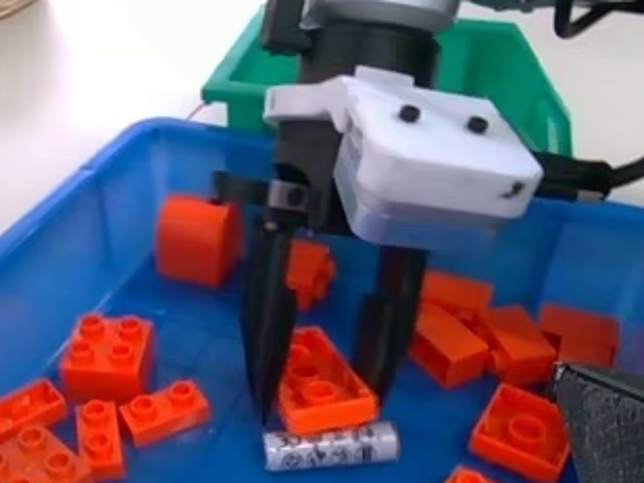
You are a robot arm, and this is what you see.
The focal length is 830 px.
true distance the spot at pixel (194, 148) to the green bin at (522, 53):
19.1cm
true distance the spot at pixel (5, 321) to the spot at pixel (340, 15):
15.4cm
true distance the spot at pixel (315, 459) to the spot at pixel (361, 80):
12.4cm
